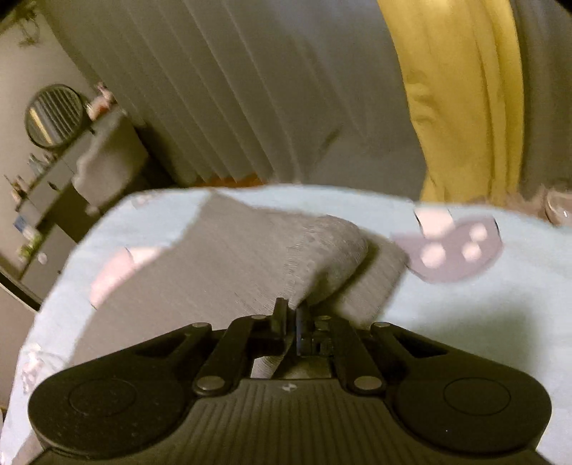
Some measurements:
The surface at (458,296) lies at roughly 13.7cm from the camera.
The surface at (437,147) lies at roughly 52.0cm from the camera.
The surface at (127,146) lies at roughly 114.2cm from the camera.
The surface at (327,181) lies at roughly 80.9cm from the camera.
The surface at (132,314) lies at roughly 22.1cm from the camera.
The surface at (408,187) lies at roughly 63.0cm from the camera.
